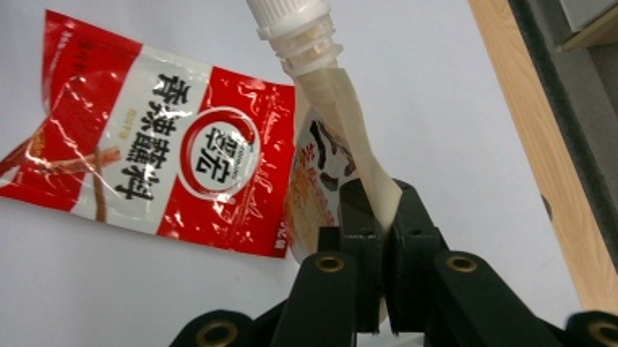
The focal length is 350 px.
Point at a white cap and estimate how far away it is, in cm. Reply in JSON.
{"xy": [284, 10], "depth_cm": 7.7}
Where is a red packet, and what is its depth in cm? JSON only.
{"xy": [156, 154], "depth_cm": 28.2}
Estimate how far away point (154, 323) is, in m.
0.260
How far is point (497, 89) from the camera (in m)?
0.406
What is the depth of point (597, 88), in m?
1.358
